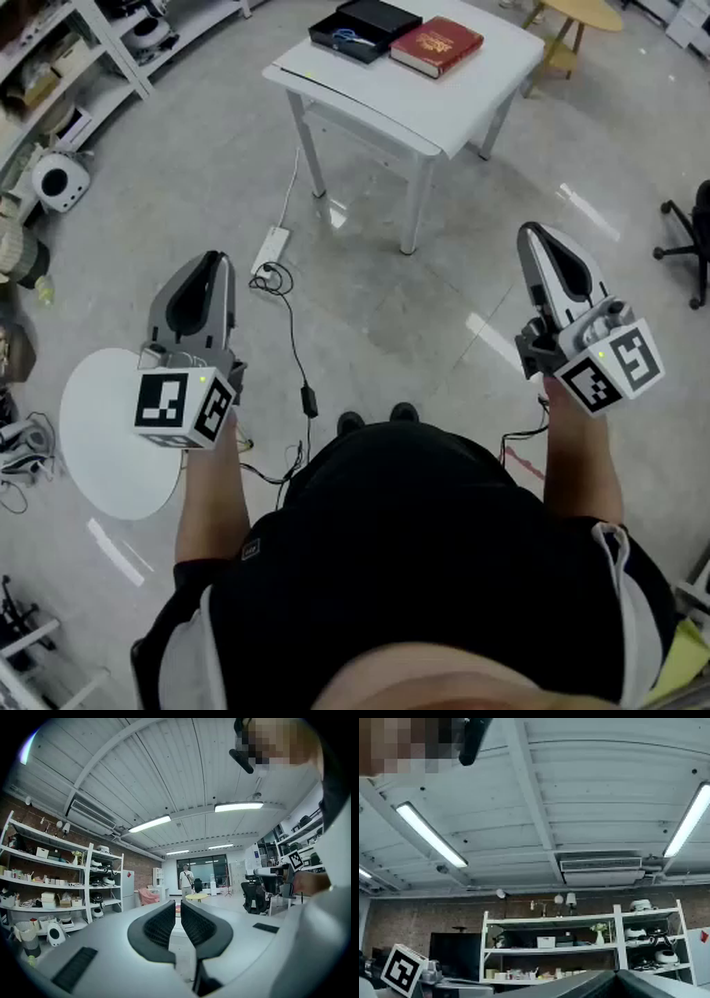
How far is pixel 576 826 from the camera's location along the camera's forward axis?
2.487 meters

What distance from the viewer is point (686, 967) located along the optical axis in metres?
1.588

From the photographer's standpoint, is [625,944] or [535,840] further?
[535,840]

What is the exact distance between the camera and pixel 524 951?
2485 millimetres

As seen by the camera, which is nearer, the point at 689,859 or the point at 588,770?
the point at 588,770

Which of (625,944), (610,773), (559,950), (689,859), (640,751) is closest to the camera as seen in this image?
(640,751)

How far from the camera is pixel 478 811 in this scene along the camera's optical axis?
2.499 m

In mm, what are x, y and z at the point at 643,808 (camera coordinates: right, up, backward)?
(1282, 664, -1960)

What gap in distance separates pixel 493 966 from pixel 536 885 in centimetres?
164.0

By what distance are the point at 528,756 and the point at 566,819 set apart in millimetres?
967

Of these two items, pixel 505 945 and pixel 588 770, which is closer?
pixel 588 770

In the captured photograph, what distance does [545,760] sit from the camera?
176.2 centimetres

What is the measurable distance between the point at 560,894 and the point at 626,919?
4.635ft

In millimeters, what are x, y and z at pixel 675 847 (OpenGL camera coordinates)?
(1748, 195, -1840)

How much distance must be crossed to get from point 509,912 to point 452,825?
1835 millimetres

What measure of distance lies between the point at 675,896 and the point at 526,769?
329.1 centimetres

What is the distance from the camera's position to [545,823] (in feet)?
7.709

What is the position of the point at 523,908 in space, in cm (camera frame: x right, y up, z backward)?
(-24.8, -95.2, -357.9)

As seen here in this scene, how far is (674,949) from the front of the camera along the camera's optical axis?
210.5 centimetres

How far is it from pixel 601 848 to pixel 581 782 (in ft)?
3.714

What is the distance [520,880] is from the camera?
13.444 ft

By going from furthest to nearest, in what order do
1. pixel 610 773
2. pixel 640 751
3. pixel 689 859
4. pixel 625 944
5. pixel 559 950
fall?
1. pixel 689 859
2. pixel 559 950
3. pixel 625 944
4. pixel 610 773
5. pixel 640 751

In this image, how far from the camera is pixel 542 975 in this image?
2.407m
